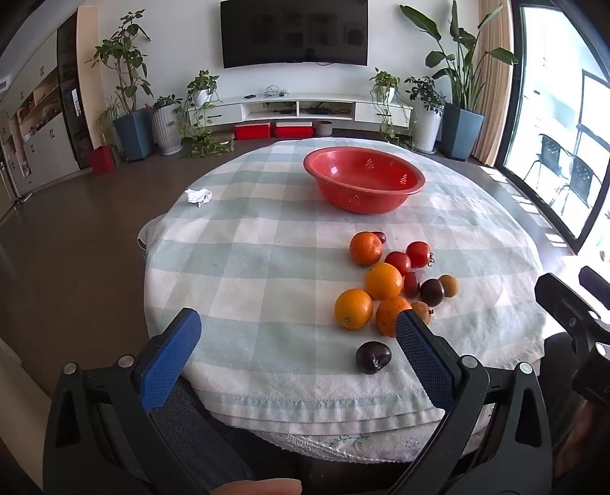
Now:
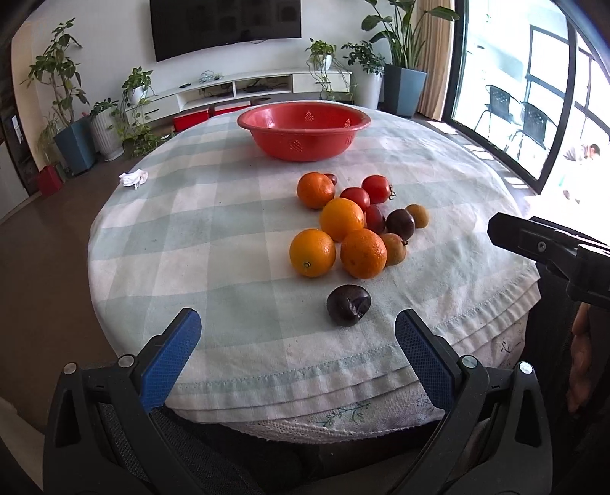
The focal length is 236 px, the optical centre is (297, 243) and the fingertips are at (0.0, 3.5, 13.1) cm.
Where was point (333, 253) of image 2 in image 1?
[370, 312]
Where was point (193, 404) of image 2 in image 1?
[232, 411]
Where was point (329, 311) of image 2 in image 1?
[356, 360]
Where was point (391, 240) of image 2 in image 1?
[420, 308]
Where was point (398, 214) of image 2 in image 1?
[431, 283]
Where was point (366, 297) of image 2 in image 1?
[388, 354]
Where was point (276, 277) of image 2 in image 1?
[320, 322]
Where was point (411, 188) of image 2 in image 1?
[450, 254]
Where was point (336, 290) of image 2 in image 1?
[365, 344]
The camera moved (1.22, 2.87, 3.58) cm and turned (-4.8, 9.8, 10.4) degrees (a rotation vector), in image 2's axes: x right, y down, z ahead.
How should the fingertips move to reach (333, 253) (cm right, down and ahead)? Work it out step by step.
Match in image 1: (370, 312)
Lens distortion: too large to triangulate
Depth by eye ≈ 17.5 cm
Right of the camera = (x − centre x) × depth ÷ focal length = (333 − 297) × 17.5 ÷ 236 = 2.7 cm
Down from the camera = (y − centre y) × depth ÷ focal length = (253 − 243) × 17.5 ÷ 236 = 0.7 cm
From the fingertips = (right, down, depth) − fingertips = (2.7, 0.7, 17.5) − (0.0, 3.5, 13.1) = (2.7, -2.8, 4.4) cm
Between the fingers? no
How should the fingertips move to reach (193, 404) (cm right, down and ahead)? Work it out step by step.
Match in image 1: (232, 411)
Lens distortion: too large to triangulate
Depth by eye ≈ 11.3 cm
Right of the camera ≈ -6.6 cm
Down from the camera ≈ 10.2 cm
From the fingertips = (right, down, depth) − fingertips = (-6.6, 10.2, 11.3) − (0.0, 3.5, 13.1) = (-6.6, 6.7, -1.8) cm
Between the fingers? no
